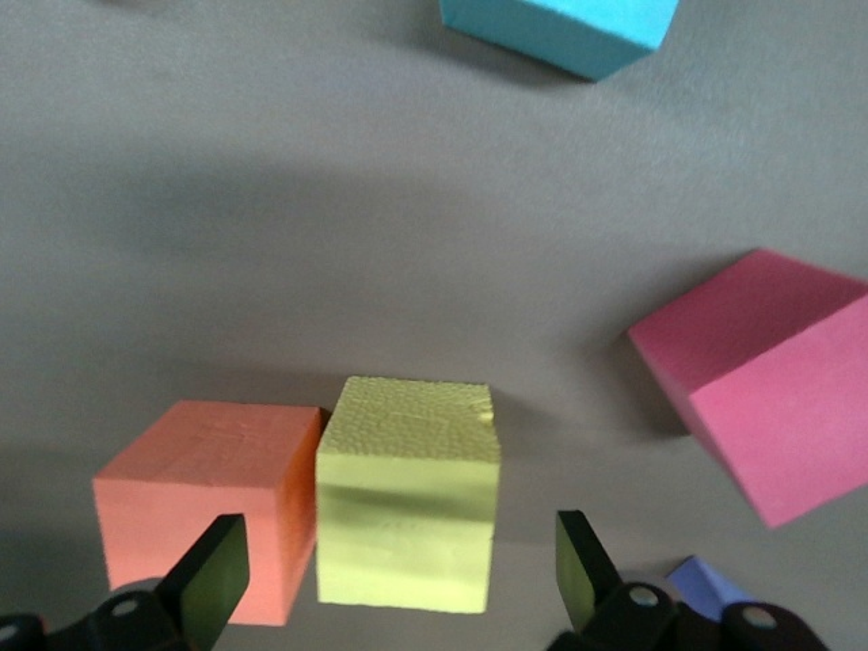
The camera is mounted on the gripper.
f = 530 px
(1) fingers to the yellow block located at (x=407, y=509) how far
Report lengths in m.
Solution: 0.004m
